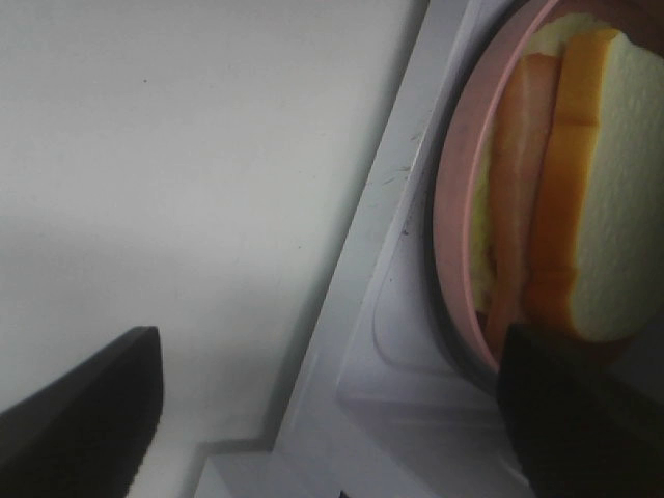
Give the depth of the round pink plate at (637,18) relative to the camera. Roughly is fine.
roughly 0.28 m
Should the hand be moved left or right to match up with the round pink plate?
right
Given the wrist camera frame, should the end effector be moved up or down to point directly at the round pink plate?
up
